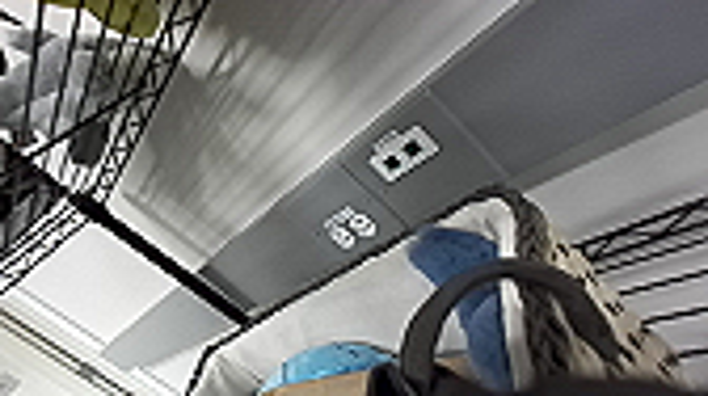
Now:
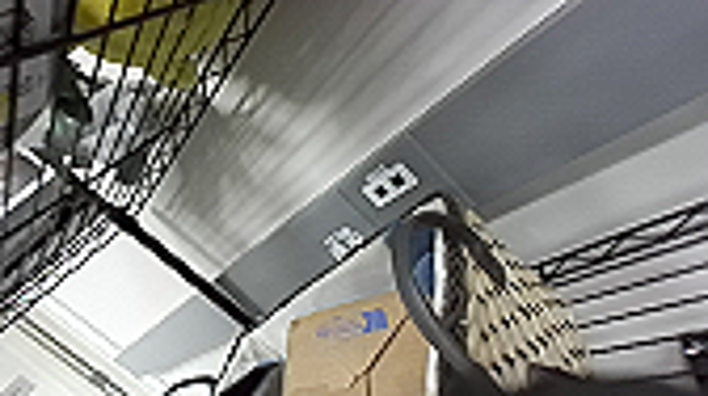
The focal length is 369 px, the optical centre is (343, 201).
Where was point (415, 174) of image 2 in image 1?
[435, 140]
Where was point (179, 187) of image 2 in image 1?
[152, 168]
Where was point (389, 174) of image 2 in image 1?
[403, 141]
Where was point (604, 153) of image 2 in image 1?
[669, 107]
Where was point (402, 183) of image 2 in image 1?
[418, 151]
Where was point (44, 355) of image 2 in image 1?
[22, 347]
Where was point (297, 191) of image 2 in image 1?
[289, 167]
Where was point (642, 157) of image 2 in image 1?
out of view
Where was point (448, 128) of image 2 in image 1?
[481, 78]
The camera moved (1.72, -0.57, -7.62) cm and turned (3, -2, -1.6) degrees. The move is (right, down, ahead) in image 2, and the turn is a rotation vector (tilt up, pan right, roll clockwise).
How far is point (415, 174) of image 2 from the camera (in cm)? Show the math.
In image 1: (435, 140)
Lens distortion: small
Corrected for the turn = (435, 140) rotated by (-3, 2, 1.6) degrees = (450, 162)
Parallax in x = 450 - 415 = 35 px
Pixels from centre = 450 - 343 = 107 px
Depth = (focal length * move right - pixels from centre * move ahead) / parallax = (369 * 1.72 - 107 * (-7.62)) / 35 = (634.68 - (-815.34)) / 35 = 1450.02 / 35 = 41.4 cm
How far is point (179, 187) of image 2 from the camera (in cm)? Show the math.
In image 1: (152, 168)
Lens distortion: small
Corrected for the turn = (152, 168) rotated by (-3, 2, 1.6) degrees = (169, 183)
Parallax in x = 169 - 179 = -10 px
Pixels from centre = 169 - 343 = -174 px
Depth = (focal length * move right - pixels from centre * move ahead) / parallax = (369 * 1.72 - (-174) * (-7.62)) / (-10) = (634.68 - 1325.88) / (-10) = -691.2 / (-10) = 69.1 cm
